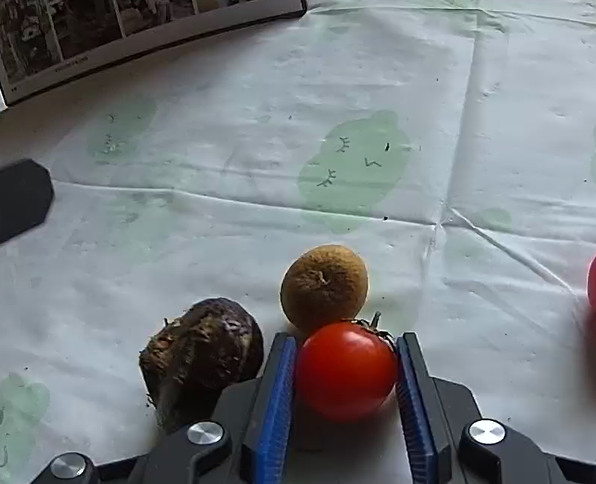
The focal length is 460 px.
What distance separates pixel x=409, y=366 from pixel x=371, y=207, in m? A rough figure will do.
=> 0.08 m
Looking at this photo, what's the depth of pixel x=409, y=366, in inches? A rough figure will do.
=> 4 in
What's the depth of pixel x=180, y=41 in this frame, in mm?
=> 326 mm
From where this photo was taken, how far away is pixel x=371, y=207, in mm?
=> 173 mm
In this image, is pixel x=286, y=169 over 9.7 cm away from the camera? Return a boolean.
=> true
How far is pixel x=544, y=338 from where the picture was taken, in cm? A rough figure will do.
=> 12 cm
